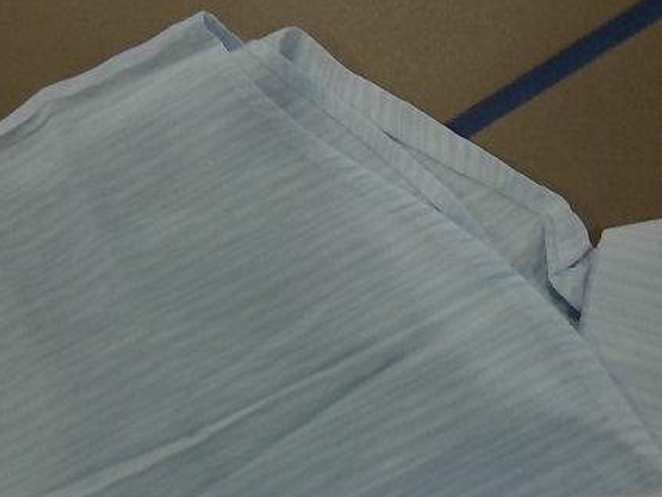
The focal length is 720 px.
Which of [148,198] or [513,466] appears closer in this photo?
[513,466]

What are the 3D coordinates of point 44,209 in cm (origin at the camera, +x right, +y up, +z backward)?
(-11.6, 1.6, -29.2)

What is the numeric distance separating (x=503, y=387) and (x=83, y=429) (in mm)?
159

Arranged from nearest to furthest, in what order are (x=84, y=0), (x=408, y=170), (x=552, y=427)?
(x=552, y=427)
(x=408, y=170)
(x=84, y=0)

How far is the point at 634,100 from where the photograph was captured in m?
0.271

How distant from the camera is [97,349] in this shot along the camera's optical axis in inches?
11.03

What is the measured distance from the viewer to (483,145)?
0.275 meters

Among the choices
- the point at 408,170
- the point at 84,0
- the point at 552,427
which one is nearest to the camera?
the point at 552,427

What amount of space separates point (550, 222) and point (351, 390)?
0.096 metres

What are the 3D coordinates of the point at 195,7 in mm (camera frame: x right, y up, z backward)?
(-56, 100, -300)

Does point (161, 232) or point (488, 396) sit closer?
point (488, 396)

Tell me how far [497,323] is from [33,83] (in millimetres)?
214

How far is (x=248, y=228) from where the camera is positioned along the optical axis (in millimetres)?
280

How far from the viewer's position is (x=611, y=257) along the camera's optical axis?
0.261 m

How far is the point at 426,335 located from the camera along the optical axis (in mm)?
266

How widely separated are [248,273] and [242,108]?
0.217 ft

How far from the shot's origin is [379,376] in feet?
0.872

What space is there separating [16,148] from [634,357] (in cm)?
25.5

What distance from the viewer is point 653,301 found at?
0.257m

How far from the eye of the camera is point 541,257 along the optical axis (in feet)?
0.868

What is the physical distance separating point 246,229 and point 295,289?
0.030m

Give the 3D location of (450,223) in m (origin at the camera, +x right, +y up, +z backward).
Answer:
(0.045, 0.009, -0.269)
